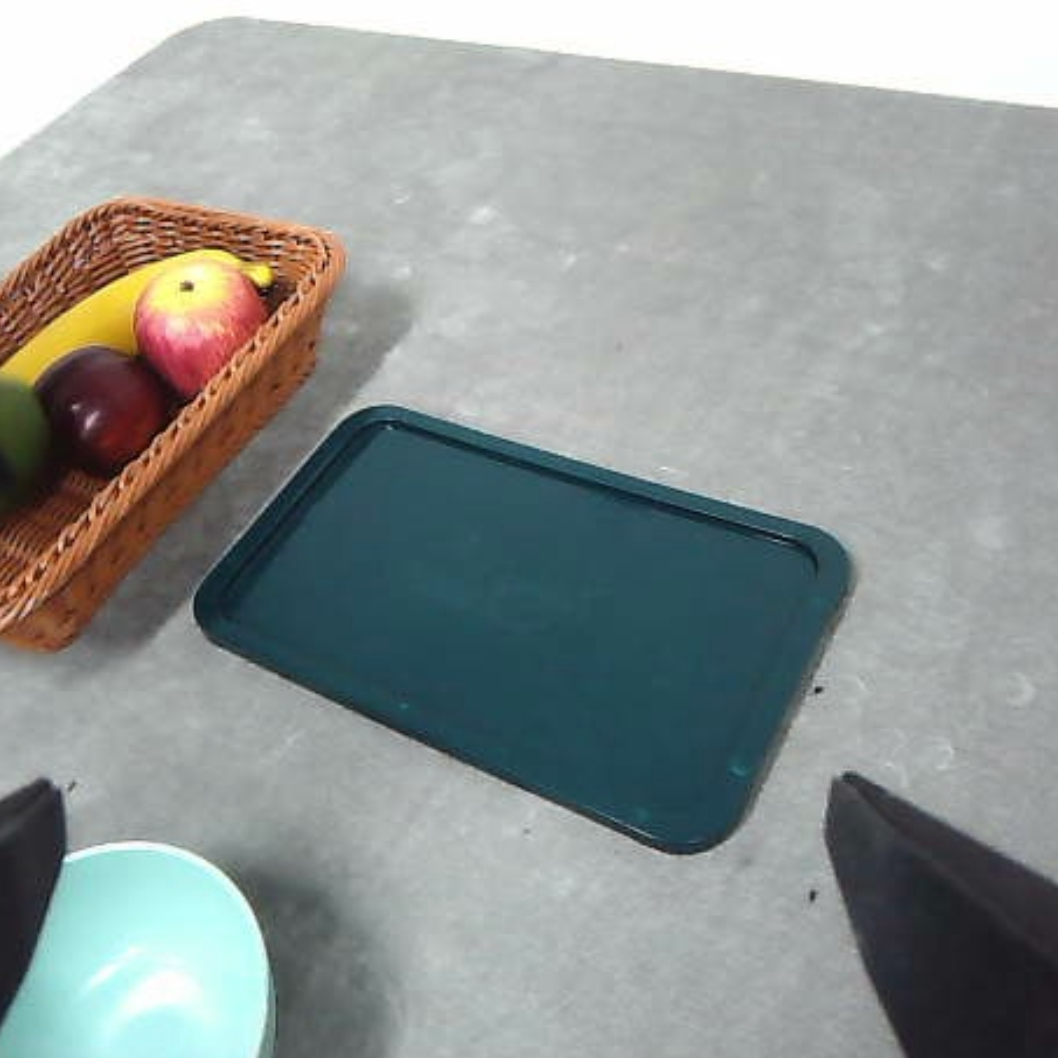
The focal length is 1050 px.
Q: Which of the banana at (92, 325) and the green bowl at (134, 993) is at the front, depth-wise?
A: Going with the green bowl.
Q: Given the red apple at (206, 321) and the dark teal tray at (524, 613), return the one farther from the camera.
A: That would be the red apple.
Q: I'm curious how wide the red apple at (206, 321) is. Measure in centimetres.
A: I'd say 6.7 centimetres.
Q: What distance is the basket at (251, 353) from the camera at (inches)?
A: I'd say 20.5 inches.
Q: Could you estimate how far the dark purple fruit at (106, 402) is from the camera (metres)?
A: That's 0.522 metres.
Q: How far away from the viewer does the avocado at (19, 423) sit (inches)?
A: About 20.2 inches from the camera.
